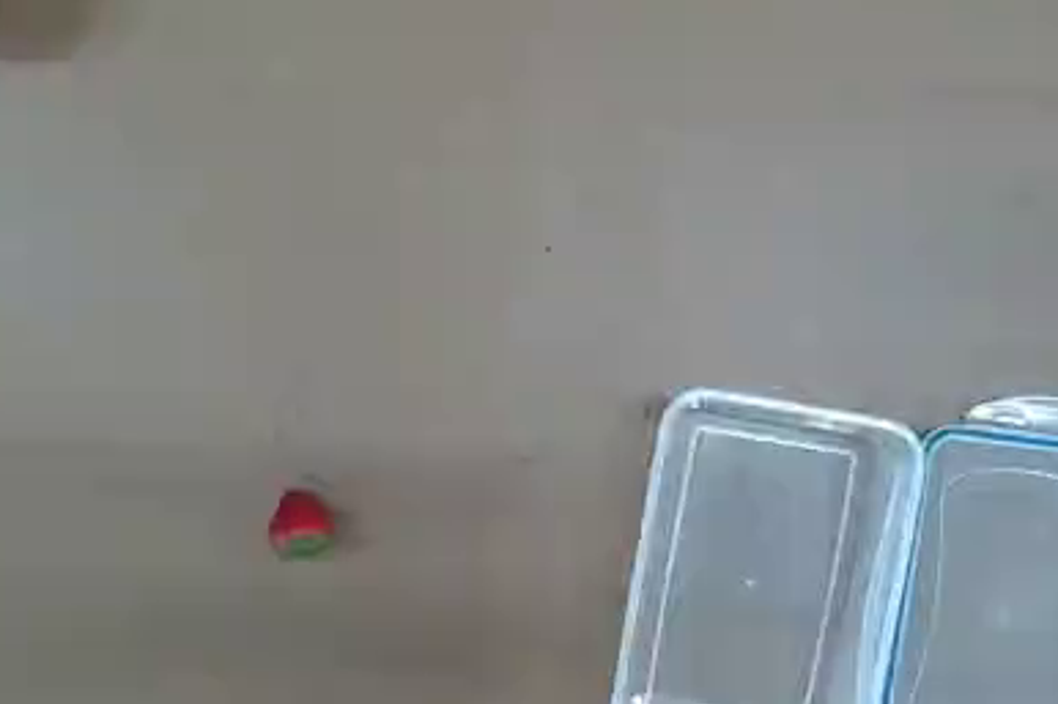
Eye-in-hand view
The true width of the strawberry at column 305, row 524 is 35 millimeters.
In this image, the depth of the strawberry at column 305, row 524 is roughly 560 millimeters.
